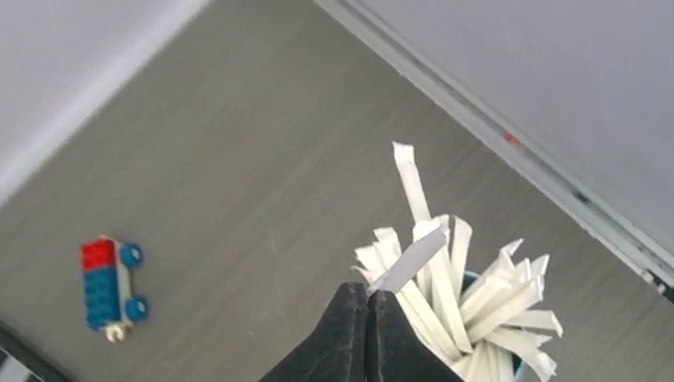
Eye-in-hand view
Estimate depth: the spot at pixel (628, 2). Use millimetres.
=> 355 millimetres
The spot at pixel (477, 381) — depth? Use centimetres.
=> 41.3 centimetres
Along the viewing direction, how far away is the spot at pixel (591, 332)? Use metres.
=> 0.546 metres
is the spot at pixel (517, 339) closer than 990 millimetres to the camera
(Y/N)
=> Y
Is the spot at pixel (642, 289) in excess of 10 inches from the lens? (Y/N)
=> Y
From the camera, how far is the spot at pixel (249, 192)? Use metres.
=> 0.703 metres
